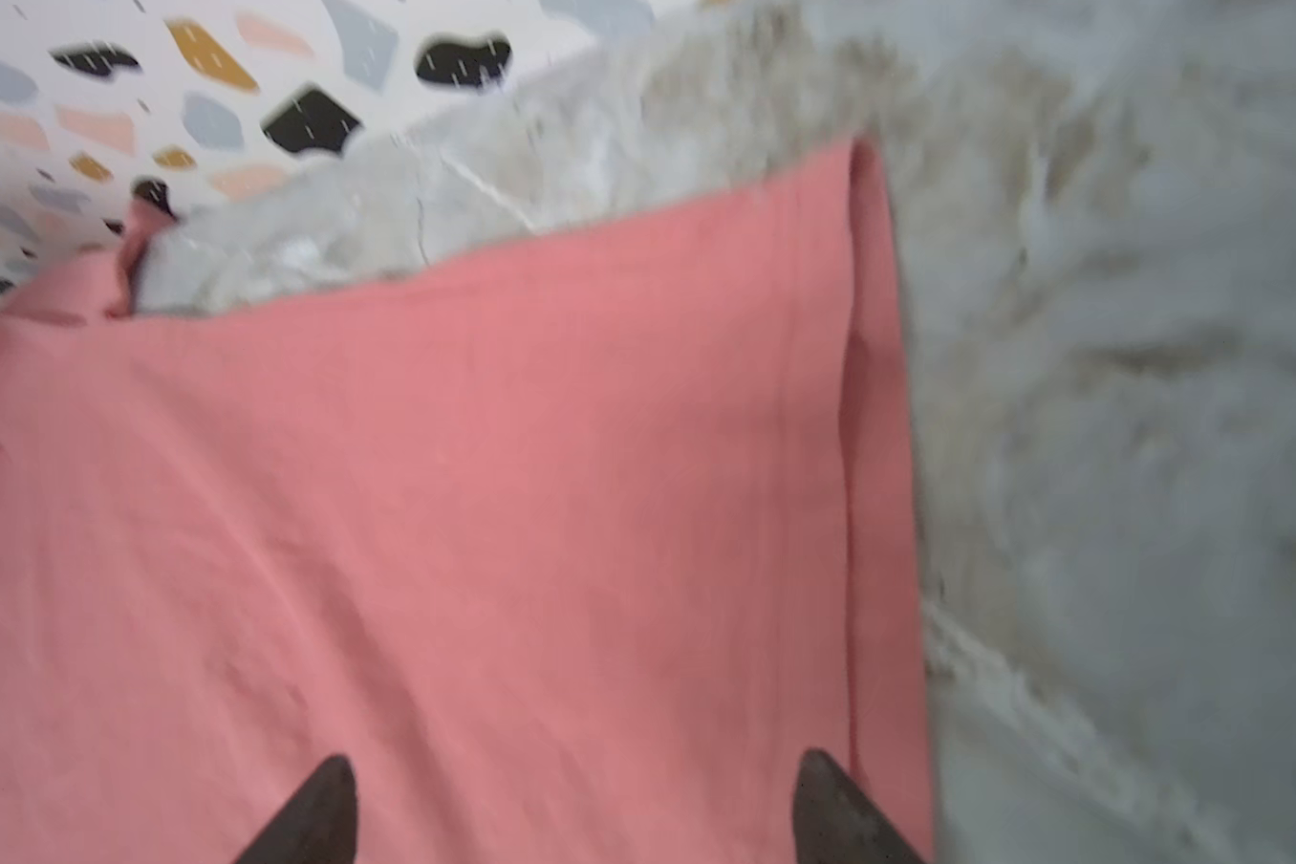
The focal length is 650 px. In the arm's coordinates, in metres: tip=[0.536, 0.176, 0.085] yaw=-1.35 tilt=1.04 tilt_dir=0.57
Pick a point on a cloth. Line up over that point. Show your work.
Cloth: pixel (489, 527)
Spot straight below the gripper: (707, 782)
Gap right in the image ≈ -0.061 m
Gap up in the image ≈ 0.063 m
Image right, in the arm's axes = (cos(yaw), sin(yaw)) = (cos(-1.35), sin(-1.35)) = (0.219, -0.976)
Image up, in the arm's axes = (-sin(yaw), cos(yaw)) = (0.976, 0.219)
Move = gap right × image right + gap up × image up = -0.061 × (0.219, -0.976) + 0.063 × (0.976, 0.219) = (0.048, 0.073) m
Goal = tip + move = (0.536, 0.176) + (0.048, 0.073) = (0.584, 0.249) m
Length of the move = √(0.048² + 0.073²) = 0.087 m
Already lined up (within 0.02 m)? 0.087 ≥ 0.02, so no
